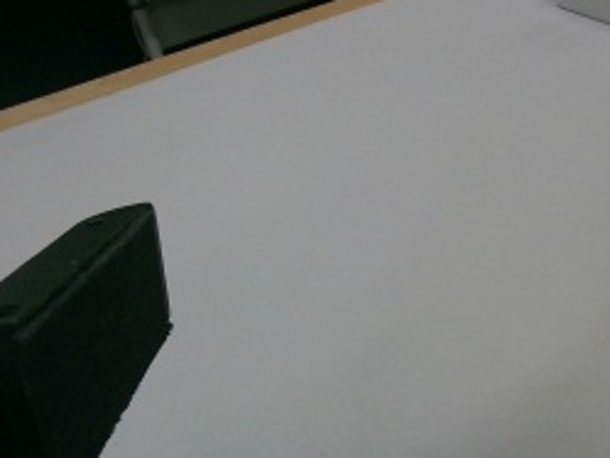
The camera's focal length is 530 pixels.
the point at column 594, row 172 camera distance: 26.8cm
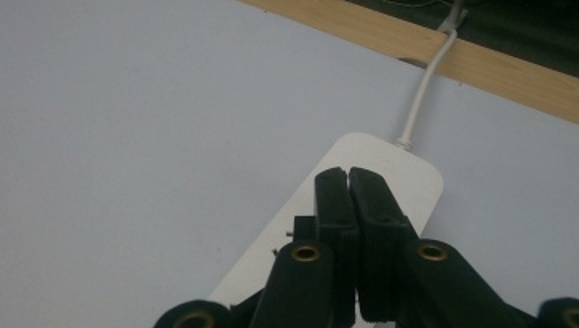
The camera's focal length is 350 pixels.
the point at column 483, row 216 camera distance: 20.7cm
